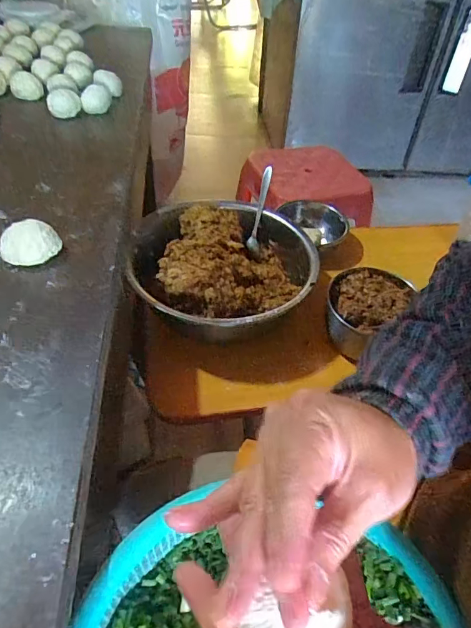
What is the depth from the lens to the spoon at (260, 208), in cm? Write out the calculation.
Edges: (267, 166), (253, 256)
Actual span parallel to the image plane: about 15.5 cm
Apparent span = sqrt((267 - 253)^2 + (256 - 166)^2) = 91 px
Focal length: about 440 px
Depth = focal length * actual span / apparent span = 440 * 15.5 / 91 = 74.9 cm
